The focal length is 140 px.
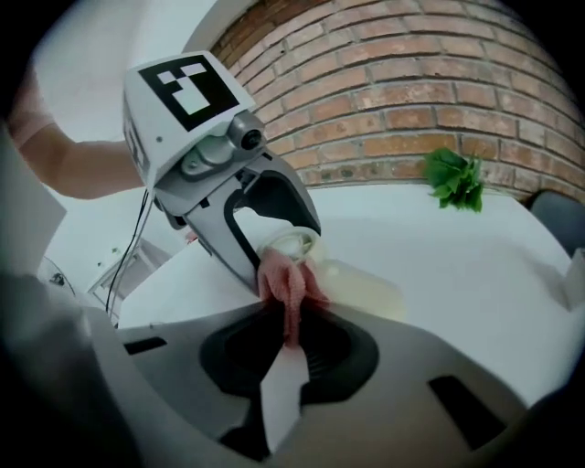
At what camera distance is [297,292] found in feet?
0.327

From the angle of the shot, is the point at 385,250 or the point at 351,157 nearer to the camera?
the point at 385,250

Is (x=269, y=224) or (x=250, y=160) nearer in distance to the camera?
(x=250, y=160)

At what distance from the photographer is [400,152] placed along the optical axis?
0.248 metres

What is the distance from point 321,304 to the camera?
3.69 inches

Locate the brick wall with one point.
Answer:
(439, 82)

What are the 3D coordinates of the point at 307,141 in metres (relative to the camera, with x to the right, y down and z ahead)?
(0.040, -0.260, 0.354)

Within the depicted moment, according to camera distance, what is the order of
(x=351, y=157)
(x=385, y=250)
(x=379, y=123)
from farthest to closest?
(x=351, y=157) > (x=379, y=123) > (x=385, y=250)

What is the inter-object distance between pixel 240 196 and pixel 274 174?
42 millimetres

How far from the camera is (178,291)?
0.182 m

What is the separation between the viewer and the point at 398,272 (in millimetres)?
114

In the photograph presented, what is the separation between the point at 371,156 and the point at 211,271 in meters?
0.426

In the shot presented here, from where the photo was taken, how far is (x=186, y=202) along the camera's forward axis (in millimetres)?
76

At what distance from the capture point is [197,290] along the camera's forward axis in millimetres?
175

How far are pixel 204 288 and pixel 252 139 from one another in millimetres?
203

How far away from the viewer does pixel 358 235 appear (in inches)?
7.23

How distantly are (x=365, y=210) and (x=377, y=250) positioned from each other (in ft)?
0.365

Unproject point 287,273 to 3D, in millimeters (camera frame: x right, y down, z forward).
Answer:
(-5, 34, 108)
